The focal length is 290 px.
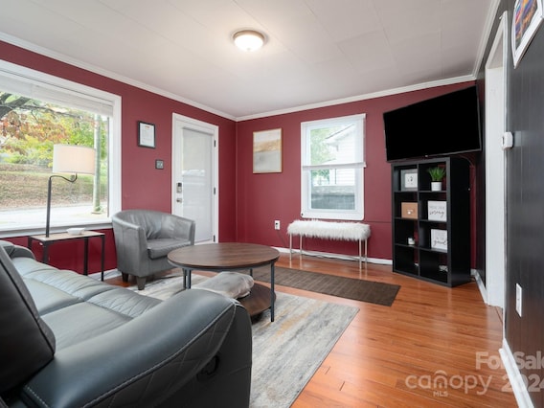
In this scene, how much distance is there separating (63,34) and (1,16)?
406 mm

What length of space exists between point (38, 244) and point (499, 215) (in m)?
4.31

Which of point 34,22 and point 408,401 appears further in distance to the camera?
point 34,22

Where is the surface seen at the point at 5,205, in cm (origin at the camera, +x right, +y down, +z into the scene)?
(-252, 1, 272)

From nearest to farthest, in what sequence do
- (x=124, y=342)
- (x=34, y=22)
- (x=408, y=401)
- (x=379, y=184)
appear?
(x=124, y=342) < (x=408, y=401) < (x=34, y=22) < (x=379, y=184)

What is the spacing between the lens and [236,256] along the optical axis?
2.32 m

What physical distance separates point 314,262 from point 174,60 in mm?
3052

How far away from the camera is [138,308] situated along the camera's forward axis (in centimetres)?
126

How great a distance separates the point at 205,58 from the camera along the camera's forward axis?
9.97 feet

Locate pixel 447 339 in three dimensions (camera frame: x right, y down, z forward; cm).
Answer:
(117, 90, 197)

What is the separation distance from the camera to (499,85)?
2548 mm

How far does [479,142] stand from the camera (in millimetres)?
2822

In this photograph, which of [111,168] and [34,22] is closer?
[34,22]

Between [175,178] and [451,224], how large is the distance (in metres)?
3.49

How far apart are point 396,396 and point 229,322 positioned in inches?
43.2

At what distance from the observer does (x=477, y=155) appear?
3.16m

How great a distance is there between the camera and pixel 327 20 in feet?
7.88

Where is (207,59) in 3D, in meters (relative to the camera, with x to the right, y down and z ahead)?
(-0.68, -1.51, 3.06)

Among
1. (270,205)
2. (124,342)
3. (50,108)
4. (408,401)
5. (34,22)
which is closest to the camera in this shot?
(124,342)

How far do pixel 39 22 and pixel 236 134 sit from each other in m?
3.29

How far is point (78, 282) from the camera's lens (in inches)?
62.1

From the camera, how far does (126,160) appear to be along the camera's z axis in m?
3.55

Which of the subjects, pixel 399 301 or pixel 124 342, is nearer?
pixel 124 342
